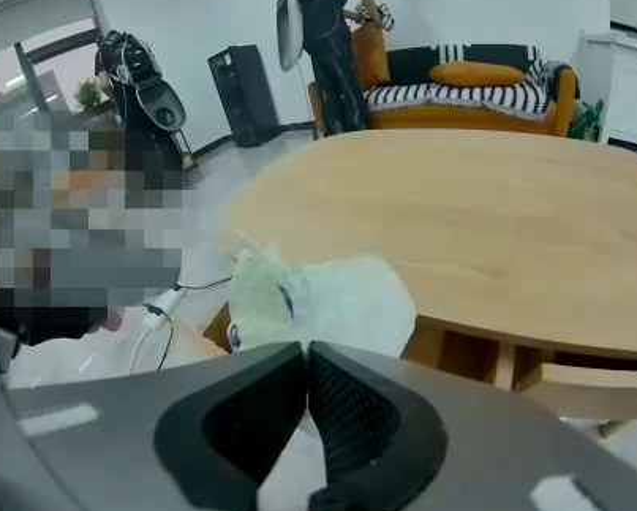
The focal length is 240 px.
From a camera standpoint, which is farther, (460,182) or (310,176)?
(310,176)

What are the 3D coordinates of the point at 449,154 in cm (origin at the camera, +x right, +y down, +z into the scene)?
(24.1, -17.9, 38.1)

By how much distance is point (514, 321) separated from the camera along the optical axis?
165 millimetres

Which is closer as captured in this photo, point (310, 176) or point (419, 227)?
point (419, 227)

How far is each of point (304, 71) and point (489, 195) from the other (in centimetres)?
236.4

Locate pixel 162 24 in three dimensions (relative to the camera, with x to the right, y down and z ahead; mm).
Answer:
(-1764, -2544, 1634)

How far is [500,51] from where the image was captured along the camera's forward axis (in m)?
1.059

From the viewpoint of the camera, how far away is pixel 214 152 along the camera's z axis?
261.8 cm

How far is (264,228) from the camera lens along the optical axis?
343 millimetres

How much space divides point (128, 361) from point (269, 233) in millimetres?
860

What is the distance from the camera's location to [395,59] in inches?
57.02

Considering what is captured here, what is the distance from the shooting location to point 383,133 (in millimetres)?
523

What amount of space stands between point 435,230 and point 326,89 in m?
1.439

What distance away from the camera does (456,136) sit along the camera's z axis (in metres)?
0.432

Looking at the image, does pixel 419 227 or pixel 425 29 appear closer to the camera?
pixel 419 227

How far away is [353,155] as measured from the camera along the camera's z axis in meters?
0.462

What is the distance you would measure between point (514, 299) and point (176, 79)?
3.351m

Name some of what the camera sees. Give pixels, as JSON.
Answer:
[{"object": "packet", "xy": [321, 298]}]
